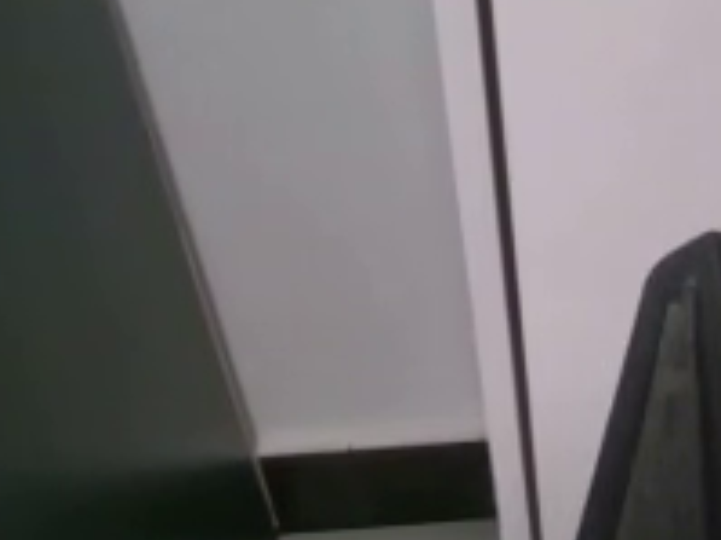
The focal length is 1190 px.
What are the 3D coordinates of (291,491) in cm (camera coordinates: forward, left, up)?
(81.6, 4.2, -14.8)

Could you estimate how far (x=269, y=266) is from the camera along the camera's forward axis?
28.18 inches

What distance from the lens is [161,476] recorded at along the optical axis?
24.95 inches

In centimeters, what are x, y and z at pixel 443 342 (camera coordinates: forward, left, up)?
(74.4, -5.4, -4.5)

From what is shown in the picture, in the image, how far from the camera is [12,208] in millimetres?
493

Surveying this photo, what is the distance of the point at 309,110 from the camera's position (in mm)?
649

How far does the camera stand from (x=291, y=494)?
81.8 centimetres

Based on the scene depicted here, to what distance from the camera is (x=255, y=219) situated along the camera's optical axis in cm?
69.6

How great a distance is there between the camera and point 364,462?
0.799 meters

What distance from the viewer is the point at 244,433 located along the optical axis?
78.8cm

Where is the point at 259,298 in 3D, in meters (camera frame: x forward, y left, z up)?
(0.732, 0.055, -0.018)

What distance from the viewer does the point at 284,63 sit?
0.634 m
